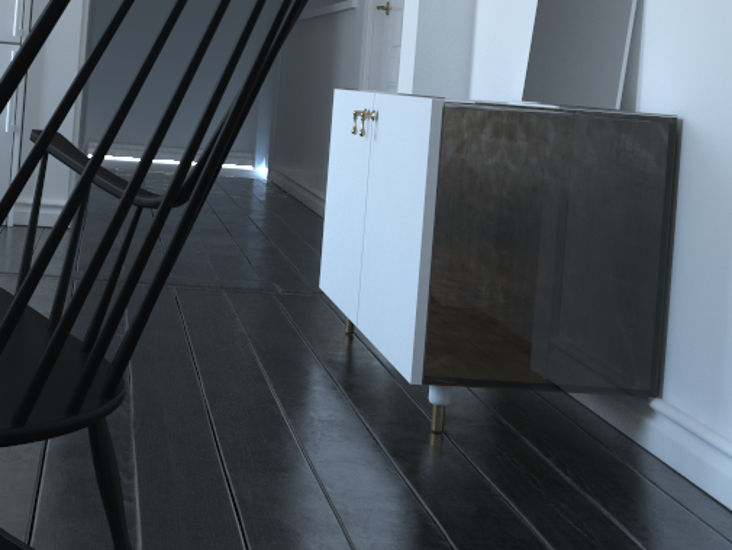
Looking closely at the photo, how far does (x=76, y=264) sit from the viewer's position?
15.8 ft

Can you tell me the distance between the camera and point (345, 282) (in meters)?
3.58

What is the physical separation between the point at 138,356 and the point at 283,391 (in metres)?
0.45

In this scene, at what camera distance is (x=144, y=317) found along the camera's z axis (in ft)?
5.23

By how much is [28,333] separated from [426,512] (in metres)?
0.89

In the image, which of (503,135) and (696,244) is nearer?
(696,244)

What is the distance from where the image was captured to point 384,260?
3116mm

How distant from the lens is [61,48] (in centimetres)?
560

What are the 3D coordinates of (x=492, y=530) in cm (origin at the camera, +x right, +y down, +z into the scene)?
(21, 43, 234)

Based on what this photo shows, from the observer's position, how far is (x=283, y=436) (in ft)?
9.09

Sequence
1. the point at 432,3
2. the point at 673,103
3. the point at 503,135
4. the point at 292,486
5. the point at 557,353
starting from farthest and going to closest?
the point at 557,353 → the point at 503,135 → the point at 432,3 → the point at 673,103 → the point at 292,486

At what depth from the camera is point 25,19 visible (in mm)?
5476

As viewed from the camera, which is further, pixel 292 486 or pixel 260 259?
pixel 260 259

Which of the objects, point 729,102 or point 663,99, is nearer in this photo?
point 729,102

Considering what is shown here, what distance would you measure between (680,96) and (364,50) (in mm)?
3426

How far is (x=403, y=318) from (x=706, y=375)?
633 mm

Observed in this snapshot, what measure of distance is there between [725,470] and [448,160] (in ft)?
16.3

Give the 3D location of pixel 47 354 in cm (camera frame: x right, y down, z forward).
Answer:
(-37, 9, 147)

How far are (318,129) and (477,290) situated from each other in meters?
1.31

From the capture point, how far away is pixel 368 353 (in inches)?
145

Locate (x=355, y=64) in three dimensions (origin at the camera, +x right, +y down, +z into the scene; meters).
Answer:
(-0.05, -1.07, 6.50)

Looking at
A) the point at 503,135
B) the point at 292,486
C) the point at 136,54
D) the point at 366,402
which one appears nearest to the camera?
the point at 292,486

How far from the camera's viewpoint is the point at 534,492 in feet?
8.46
